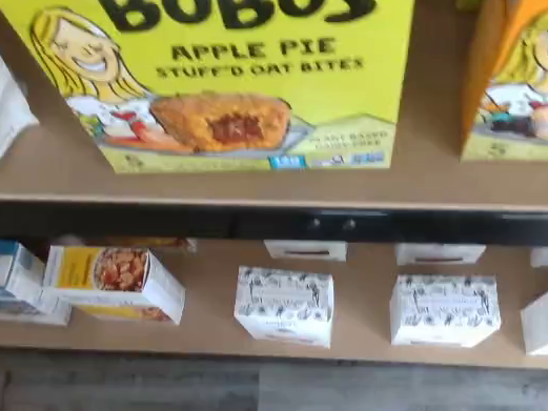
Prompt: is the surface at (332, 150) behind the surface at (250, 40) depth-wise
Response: Yes.

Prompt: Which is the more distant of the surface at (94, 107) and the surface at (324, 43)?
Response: The farther one is the surface at (94, 107).

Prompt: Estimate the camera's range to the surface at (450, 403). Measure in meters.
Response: I'd estimate 0.979 metres.

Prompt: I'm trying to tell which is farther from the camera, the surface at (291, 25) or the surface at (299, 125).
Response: The surface at (299, 125) lies farther out.

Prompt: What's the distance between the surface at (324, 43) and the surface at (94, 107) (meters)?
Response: Straight line: 0.116 metres.

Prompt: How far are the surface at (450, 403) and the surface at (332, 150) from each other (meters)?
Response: They're about 0.770 metres apart.

